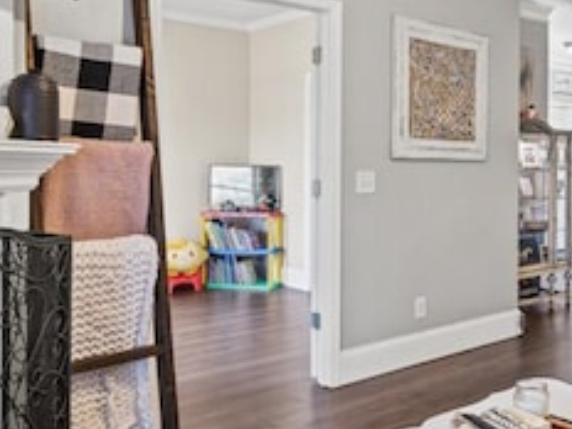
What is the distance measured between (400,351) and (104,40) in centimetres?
220

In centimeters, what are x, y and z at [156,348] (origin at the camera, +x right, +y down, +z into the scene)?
(-46, 52, 294)

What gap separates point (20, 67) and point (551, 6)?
4.59m

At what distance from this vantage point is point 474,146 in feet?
13.8

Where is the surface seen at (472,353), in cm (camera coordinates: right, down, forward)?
(115, 86, 417)

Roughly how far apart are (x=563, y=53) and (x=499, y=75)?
459 centimetres

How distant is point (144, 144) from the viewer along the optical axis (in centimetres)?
296

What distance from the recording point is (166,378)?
2.93 meters

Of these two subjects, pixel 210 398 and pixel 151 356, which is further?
pixel 210 398

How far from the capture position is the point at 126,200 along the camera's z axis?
2929mm

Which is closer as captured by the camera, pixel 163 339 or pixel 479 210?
pixel 163 339

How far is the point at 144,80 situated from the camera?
9.95 feet

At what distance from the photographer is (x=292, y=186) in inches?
260

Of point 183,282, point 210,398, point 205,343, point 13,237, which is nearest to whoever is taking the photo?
point 13,237

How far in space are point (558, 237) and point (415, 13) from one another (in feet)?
8.52

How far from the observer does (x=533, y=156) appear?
5.23 meters

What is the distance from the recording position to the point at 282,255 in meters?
6.63

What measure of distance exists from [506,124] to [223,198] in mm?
3184

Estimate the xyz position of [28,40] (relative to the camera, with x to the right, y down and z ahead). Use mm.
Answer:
(-867, -622, 2737)

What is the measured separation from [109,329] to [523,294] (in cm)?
348

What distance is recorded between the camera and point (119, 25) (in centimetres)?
309

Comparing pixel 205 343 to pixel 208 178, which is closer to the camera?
pixel 205 343

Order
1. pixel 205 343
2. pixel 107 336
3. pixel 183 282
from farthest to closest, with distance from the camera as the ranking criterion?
pixel 183 282 > pixel 205 343 > pixel 107 336
